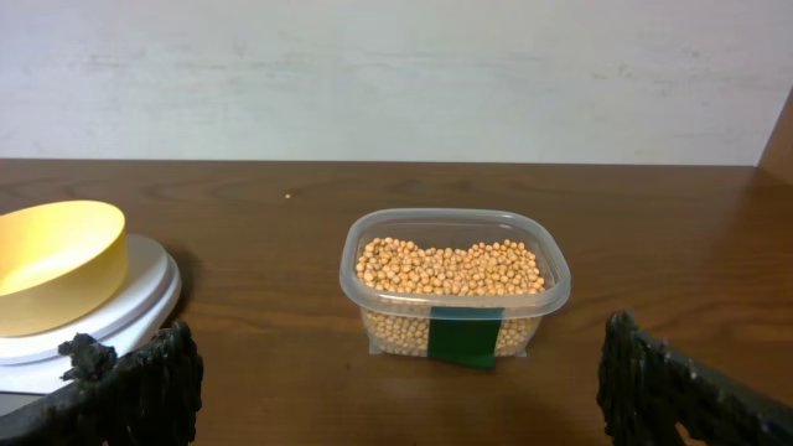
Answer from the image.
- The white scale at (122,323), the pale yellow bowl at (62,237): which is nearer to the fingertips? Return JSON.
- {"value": "white scale"}
